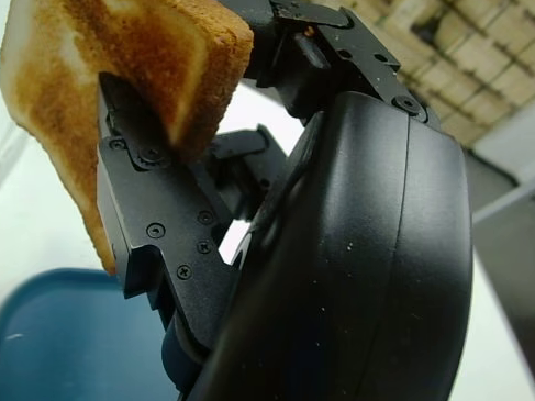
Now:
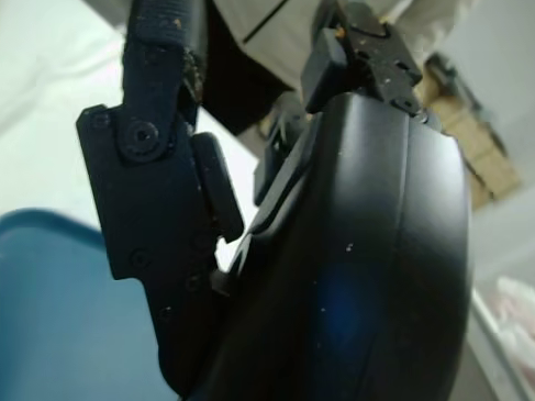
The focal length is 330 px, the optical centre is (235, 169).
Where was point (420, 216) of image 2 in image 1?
on the gripper
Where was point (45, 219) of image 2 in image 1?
[56, 277]
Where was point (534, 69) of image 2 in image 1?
out of view
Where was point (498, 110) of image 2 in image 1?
out of view
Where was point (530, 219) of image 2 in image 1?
out of view
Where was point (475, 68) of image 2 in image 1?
out of view
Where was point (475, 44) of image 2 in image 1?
out of view
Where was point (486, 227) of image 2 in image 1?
out of view
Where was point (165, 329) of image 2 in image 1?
on the gripper
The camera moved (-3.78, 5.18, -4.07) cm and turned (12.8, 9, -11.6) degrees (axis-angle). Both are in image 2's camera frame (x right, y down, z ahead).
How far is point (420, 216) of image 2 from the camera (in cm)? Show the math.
In image 1: it moves with the camera, so can't triangulate
Estimated depth ~ 6.7 cm
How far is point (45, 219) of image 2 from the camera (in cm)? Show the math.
In image 1: (56, 277)
Lens distortion: small
Corrected for the turn = (56, 277) rotated by (-12.8, -9, 11.6) degrees = (-73, 331)
Disparity in x = -73 - 45 = -118 px
Pixels from centre = -73 - 235 = -308 px
Depth = (focal length * move right - pixels from centre * move ahead) / disparity = (330 * (-3.78) - (-308) * (-4.07)) / (-118) = (-1247.4 - 1253.56) / (-118) = -2500.96 / (-118) = 21.2 cm
